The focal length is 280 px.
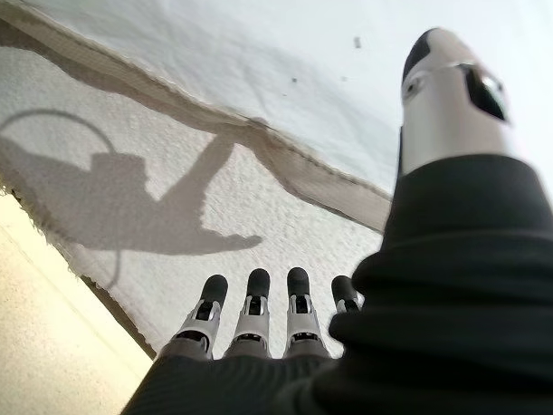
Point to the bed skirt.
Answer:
(217, 197)

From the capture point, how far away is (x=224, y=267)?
0.747ft

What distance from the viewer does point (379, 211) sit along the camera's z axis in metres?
0.217

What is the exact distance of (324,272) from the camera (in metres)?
0.233

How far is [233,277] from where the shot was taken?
0.753ft

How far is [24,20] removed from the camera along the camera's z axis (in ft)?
0.555

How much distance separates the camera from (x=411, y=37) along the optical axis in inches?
6.70
